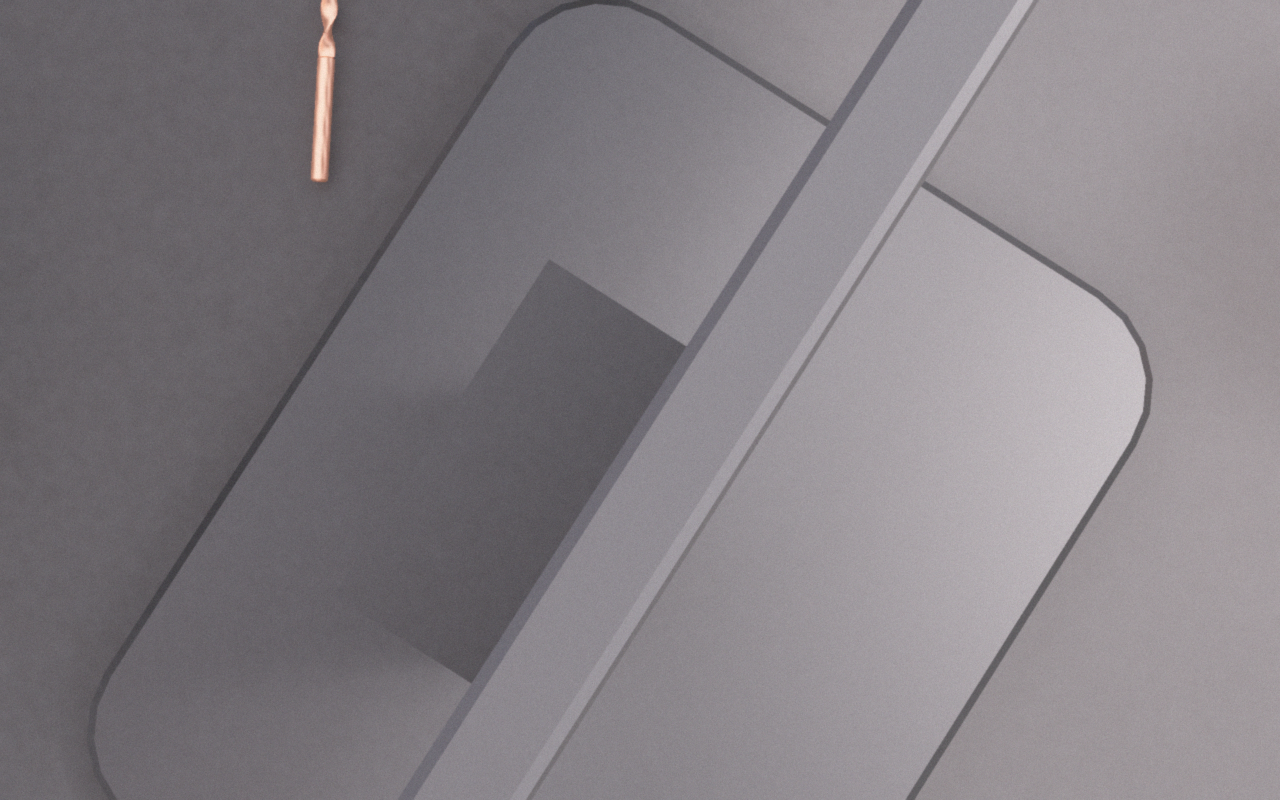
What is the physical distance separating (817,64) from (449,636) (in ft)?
1.034

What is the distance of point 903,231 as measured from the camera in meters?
0.692

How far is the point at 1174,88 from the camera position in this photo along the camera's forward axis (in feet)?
2.311

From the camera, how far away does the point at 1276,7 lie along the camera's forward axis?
706 mm

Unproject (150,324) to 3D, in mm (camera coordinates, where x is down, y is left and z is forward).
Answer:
(-17, 113, 699)

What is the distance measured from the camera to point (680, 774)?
0.684 m

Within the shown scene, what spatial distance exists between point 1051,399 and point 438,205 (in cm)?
14.6

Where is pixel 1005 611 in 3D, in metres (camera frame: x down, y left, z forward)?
(0.048, -0.083, 0.687)

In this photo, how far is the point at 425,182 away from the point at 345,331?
0.127ft

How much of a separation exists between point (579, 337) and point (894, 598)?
0.922 ft

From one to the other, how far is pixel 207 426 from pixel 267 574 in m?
0.039

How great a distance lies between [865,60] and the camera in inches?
27.72

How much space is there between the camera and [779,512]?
688 millimetres

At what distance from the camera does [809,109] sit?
2.280 feet

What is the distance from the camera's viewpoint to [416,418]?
2.258 ft

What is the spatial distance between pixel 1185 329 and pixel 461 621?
32.5cm

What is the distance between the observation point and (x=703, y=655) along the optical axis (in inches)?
27.00

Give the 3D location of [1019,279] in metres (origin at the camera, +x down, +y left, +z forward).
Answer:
(-0.027, -0.086, 0.691)
